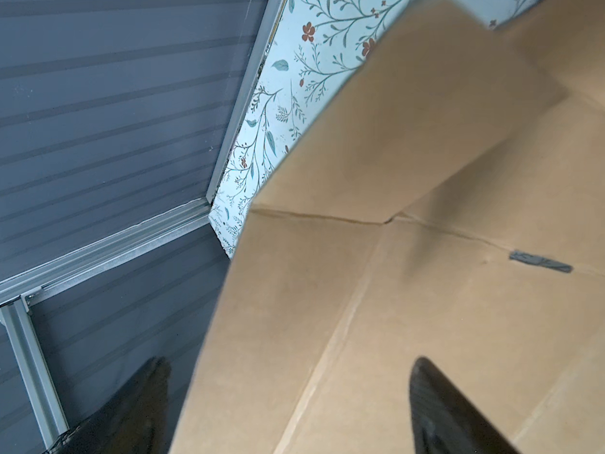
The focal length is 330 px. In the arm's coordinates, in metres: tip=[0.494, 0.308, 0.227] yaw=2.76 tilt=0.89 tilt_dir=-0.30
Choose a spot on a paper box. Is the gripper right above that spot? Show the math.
Paper box: pixel (468, 307)
Going straight down, the gripper lands at: (548, 166)
Offset right in the image ≈ 0.016 m, ignoring height (the point only appears left of the landing spot because of the viewpoint)
Offset up in the image ≈ -0.016 m
Image right, in the arm's axes = (cos(yaw), sin(yaw)) = (cos(2.76), sin(2.76)) = (-0.928, 0.372)
Image up, in the arm's axes = (-sin(yaw), cos(yaw)) = (-0.372, -0.928)
Move = offset right * image right + offset up * image up = 0.016 * (-0.928, 0.372) + (-0.016) * (-0.372, -0.928) = (-0.009, 0.021) m
Target = tip + move = (0.494, 0.308) + (-0.009, 0.021) = (0.485, 0.329) m
Distance to move = sqrt((-0.009)^2 + 0.021^2) = 0.023 m
Lined up (within 0.02 m)? 0.023 >= 0.02, so no
